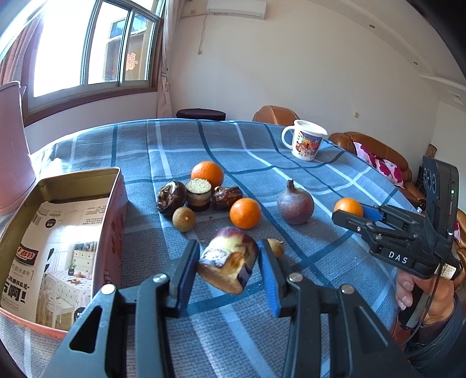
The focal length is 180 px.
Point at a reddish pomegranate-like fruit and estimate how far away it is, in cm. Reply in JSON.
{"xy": [295, 205], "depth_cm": 20.5}
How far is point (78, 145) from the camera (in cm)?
27.4
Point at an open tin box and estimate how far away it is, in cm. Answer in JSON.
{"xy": [76, 186], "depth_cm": 18.1}
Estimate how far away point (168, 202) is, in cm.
19.4
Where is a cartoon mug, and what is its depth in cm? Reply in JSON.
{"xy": [304, 141], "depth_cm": 43.3}
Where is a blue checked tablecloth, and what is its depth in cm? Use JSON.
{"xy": [336, 259], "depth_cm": 18.1}
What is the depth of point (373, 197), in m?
0.329
